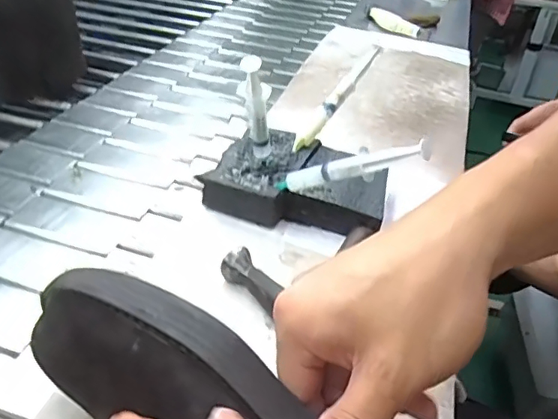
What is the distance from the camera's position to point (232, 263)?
41.3 centimetres

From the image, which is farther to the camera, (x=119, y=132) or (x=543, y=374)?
(x=543, y=374)

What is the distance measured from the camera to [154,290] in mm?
273

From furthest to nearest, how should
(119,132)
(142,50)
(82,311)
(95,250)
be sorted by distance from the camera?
(142,50)
(119,132)
(95,250)
(82,311)

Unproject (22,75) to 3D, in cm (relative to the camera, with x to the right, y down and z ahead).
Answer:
(-36.8, -19.2, 75.7)

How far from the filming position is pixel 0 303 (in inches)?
18.23

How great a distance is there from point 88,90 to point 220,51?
269 millimetres

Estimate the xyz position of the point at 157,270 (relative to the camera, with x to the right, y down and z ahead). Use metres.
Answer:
(-0.116, 0.058, 0.504)

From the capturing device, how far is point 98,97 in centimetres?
80.3

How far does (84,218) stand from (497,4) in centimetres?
223.0

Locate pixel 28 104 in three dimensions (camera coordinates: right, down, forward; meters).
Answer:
(-0.371, -0.155, 0.781)

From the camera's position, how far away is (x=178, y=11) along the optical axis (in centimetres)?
120.8

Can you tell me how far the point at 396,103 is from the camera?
72.0 cm

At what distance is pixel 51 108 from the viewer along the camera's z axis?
2.566 ft

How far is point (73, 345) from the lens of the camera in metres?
0.272

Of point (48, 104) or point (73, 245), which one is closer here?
point (73, 245)

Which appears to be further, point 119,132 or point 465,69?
point 465,69

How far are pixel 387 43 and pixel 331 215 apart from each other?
579mm

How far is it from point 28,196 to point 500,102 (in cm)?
237.4

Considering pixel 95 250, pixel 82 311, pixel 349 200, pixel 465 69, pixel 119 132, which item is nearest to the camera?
pixel 82 311

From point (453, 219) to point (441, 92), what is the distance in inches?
23.30

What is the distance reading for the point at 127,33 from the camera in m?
1.061

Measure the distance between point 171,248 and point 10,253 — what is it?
155mm
